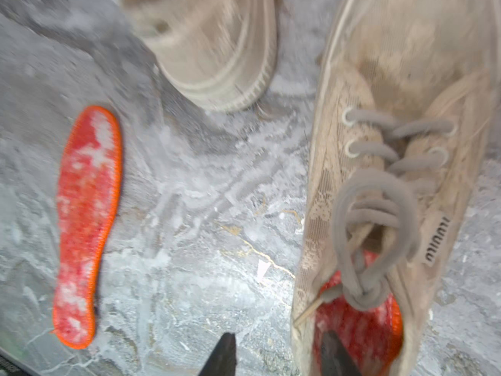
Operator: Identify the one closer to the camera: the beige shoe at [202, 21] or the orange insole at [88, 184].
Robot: The beige shoe is nearer.
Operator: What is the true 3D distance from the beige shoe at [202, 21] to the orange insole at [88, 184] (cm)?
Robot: About 19.5 centimetres apart.
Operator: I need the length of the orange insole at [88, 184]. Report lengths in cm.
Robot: Around 23.8 centimetres long.
